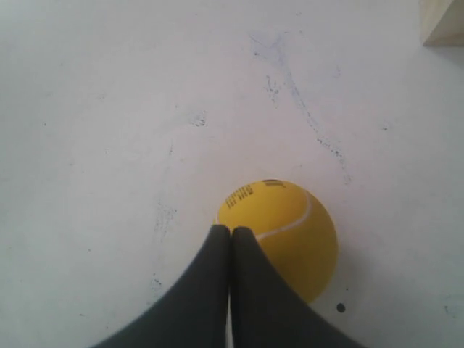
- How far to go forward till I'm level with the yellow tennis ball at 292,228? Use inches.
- Measured along the approach axis, the fingertips are short of the yellow tennis ball at 292,228 by 0.9 in.
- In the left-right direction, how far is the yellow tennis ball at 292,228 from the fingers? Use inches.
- The lateral offset of the yellow tennis ball at 292,228 from the gripper fingertips is 1.0 in right.
